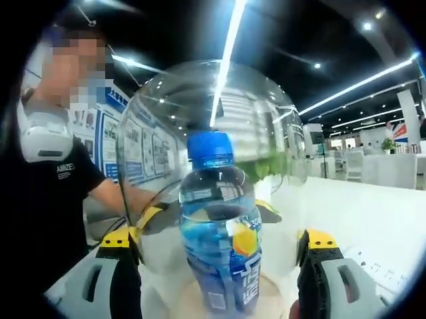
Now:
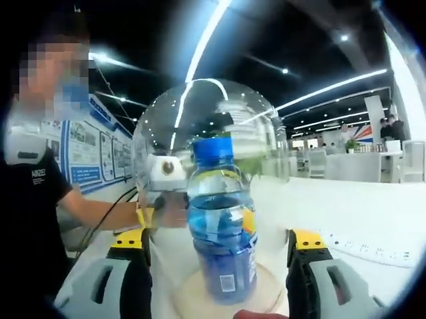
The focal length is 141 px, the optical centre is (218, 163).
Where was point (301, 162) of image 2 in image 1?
[339, 163]
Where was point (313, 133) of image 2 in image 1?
[350, 132]
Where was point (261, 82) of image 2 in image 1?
[295, 79]
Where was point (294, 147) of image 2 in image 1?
[332, 147]
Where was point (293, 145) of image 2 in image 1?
[332, 145]
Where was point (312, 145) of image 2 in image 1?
[350, 145]
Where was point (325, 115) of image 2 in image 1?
[361, 112]
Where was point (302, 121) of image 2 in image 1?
[339, 120]
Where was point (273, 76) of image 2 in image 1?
[306, 71]
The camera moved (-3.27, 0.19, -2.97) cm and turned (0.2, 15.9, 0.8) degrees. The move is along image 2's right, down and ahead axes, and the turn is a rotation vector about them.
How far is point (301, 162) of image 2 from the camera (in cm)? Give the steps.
Same point in image 1: (339, 163)
Lens distortion: too large to triangulate
Depth ≈ 414.2 cm
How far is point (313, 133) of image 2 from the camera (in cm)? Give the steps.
Same point in image 1: (350, 132)
Lens distortion: too large to triangulate
Depth ≈ 457.7 cm
